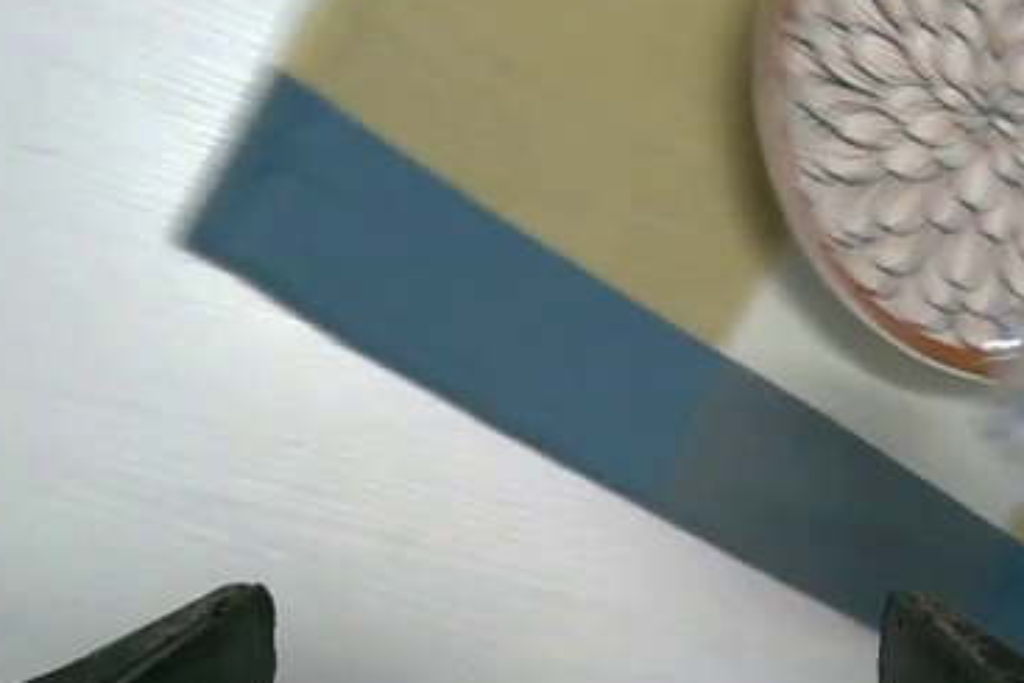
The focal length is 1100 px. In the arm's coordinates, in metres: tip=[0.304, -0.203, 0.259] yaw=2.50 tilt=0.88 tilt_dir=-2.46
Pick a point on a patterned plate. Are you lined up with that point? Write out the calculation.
Patterned plate: pixel (1011, 87)
Going straight down, the gripper lands at: (402, 510)
Error right in the picture ~ 0.229 m
Error up in the picture ~ 0.160 m
Picture right, in the arm's axes = (cos(yaw), sin(yaw)) = (cos(2.50), sin(2.50)) = (-0.801, 0.598)
Picture up, in the arm's axes = (-sin(yaw), cos(yaw)) = (-0.598, -0.801)
Move = error right * picture right + error up * picture up = 0.229 * (-0.801, 0.598) + 0.160 * (-0.598, -0.801) = (-0.279, 0.009) m
New position = tip + move = (0.304, -0.203) + (-0.279, 0.009) = (0.025, -0.194) m
Length of the move = sqrt((-0.279)**2 + 0.009**2) = 0.279 m
Lined up (within 0.02 m)? 0.279 >= 0.02, so no
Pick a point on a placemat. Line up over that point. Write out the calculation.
Placemat: pixel (492, 174)
Going straight down, the gripper lands at: (402, 510)
Error right in the picture ~ 0.031 m
Error up in the picture ~ 0.117 m
Picture right, in the arm's axes = (cos(yaw), sin(yaw)) = (cos(2.50), sin(2.50)) = (-0.801, 0.598)
Picture up, in the arm's axes = (-sin(yaw), cos(yaw)) = (-0.598, -0.801)
Move = error right * picture right + error up * picture up = 0.031 * (-0.801, 0.598) + 0.117 * (-0.598, -0.801) = (-0.095, -0.075) m
New position = tip + move = (0.304, -0.203) + (-0.095, -0.075) = (0.209, -0.278) m
Length of the move = sqrt((-0.095)**2 + (-0.075)**2) = 0.121 m
Lined up to begin with (within 0.02 m)? 0.121 >= 0.02, so no
